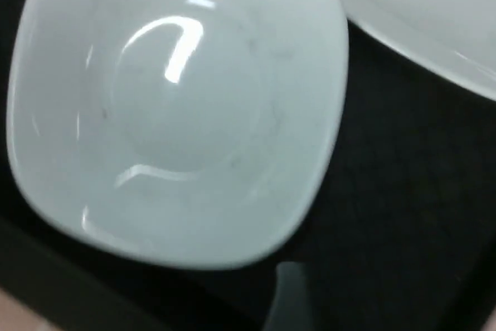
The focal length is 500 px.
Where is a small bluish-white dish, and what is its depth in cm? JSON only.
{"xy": [178, 117], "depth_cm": 21.5}
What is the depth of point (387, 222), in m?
0.21
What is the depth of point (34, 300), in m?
0.20
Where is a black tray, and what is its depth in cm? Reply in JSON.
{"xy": [423, 190], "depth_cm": 20.6}
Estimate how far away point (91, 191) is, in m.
0.20
